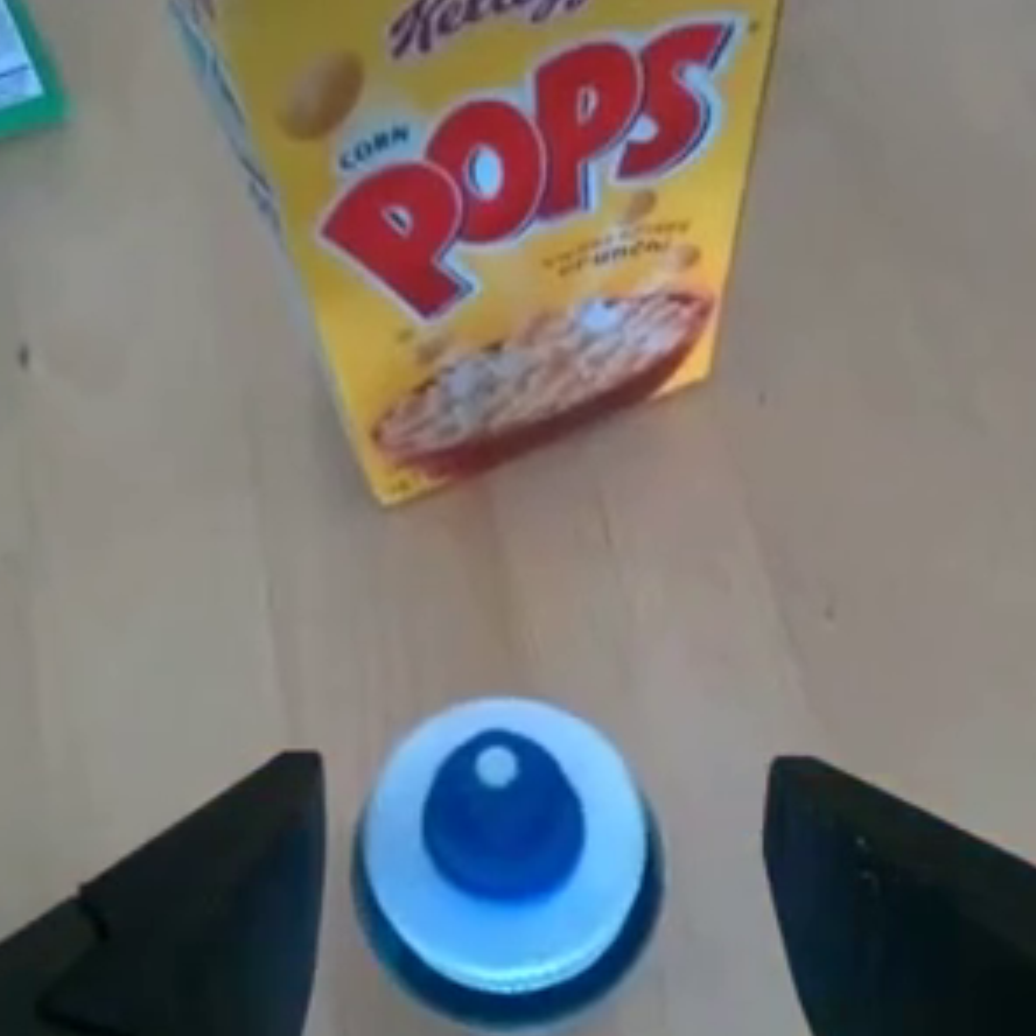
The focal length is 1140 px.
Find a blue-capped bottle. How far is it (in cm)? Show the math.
Pixel: (509, 859)
Opposite edges: (437, 1010), (581, 722)
Apparent size = √((581 - 437)² + (1010 - 722)²) = 322 px
Real size ≈ 3.1 cm
Depth = focal length · real size / apparent size = 1140 · 3.1 / 322 = 11.0 cm
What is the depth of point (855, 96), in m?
0.259
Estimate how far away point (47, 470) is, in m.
0.235
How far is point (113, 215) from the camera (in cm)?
25.9
